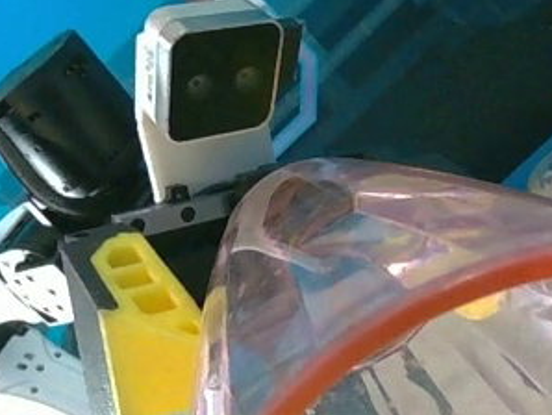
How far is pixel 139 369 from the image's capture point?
18.9 centimetres

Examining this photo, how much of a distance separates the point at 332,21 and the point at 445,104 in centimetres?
15.9

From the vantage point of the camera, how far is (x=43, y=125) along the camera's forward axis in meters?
0.303

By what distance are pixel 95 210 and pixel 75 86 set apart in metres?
0.057

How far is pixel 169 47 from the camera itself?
0.766 ft

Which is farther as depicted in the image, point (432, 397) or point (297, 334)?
point (432, 397)

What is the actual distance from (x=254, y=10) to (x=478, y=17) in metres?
0.613

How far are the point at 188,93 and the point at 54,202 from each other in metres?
0.113

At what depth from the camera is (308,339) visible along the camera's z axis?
70mm

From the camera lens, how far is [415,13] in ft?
2.603

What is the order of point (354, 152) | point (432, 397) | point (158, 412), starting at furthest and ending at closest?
point (354, 152)
point (158, 412)
point (432, 397)

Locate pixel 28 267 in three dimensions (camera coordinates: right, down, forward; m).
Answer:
(-0.129, 0.031, 0.365)

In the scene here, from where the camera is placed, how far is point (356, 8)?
30.77 inches

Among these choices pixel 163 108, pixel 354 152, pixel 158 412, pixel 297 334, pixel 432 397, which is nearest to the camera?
pixel 297 334

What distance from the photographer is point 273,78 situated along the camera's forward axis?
0.850 feet

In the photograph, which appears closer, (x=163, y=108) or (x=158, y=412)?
(x=158, y=412)

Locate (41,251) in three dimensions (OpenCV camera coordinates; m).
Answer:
(-0.121, 0.022, 0.362)

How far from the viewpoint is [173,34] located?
0.234 m

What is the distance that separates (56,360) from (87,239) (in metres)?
0.372

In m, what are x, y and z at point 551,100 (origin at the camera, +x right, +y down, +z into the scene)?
(0.304, -0.119, 0.848)

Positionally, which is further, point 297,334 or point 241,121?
point 241,121

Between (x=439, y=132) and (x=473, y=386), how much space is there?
0.727 meters

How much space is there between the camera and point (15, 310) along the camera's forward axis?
431 millimetres
